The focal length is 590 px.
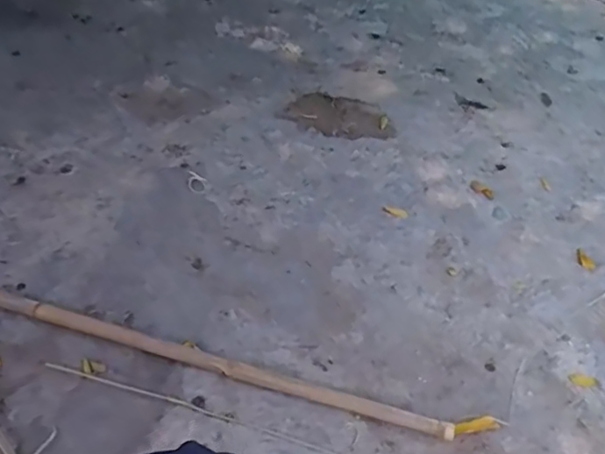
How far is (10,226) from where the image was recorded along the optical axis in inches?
54.60

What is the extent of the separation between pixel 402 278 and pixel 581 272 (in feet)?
1.290

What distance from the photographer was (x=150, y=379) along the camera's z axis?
3.534 ft

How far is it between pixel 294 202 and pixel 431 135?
416 mm

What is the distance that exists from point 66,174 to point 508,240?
43.96 inches

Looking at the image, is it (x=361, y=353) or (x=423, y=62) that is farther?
(x=423, y=62)

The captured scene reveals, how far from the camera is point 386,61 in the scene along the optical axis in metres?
1.773

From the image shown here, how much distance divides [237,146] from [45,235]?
1.687 feet

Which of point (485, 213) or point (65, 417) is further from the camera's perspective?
point (485, 213)

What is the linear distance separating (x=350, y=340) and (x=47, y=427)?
56.4 cm

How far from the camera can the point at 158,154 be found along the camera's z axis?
1.543 meters

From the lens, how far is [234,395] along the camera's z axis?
1.042 m

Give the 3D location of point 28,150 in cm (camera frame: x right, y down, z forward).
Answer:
(-74.7, -20.8, 162.8)

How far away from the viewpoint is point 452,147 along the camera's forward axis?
1.508 meters

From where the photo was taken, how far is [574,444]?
0.998 metres

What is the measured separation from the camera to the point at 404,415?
1.005 m

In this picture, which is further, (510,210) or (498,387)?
(510,210)

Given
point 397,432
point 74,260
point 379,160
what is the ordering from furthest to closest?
point 379,160
point 74,260
point 397,432

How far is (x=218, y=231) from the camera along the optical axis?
52.09 inches

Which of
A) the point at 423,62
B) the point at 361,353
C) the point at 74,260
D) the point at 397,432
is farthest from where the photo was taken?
the point at 423,62

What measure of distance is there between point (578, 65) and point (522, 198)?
0.696 meters

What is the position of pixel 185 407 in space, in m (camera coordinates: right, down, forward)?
(-0.209, 0.323, 1.040)

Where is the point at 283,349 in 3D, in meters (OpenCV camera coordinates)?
(-0.036, 0.236, 1.123)
